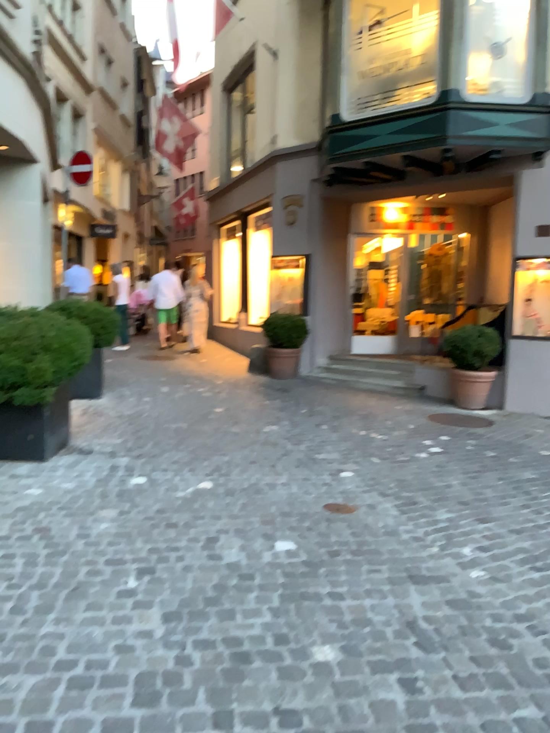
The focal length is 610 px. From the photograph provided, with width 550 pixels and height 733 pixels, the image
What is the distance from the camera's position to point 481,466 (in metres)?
4.92

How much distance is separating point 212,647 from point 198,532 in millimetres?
1077

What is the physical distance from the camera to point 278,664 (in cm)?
218

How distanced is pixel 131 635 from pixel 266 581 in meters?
0.70

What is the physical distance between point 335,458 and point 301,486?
838 millimetres

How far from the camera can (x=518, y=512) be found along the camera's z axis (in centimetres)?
389

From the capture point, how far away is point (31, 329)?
14.8 feet

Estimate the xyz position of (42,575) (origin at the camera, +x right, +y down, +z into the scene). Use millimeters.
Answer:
(-1038, 976, 2752)

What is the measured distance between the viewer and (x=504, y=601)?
269 centimetres

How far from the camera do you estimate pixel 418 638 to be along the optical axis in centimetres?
238

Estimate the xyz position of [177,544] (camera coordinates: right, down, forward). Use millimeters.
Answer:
(-496, 956, 3154)

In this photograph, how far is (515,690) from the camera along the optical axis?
2086 millimetres

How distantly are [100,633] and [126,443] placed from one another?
8.94 feet

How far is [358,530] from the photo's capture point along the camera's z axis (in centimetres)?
348

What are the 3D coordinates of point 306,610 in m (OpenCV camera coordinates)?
(0.14, 1.05, 2.56)

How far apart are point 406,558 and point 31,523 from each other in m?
2.00

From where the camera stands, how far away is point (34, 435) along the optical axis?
457 cm

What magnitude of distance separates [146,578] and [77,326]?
2504 mm
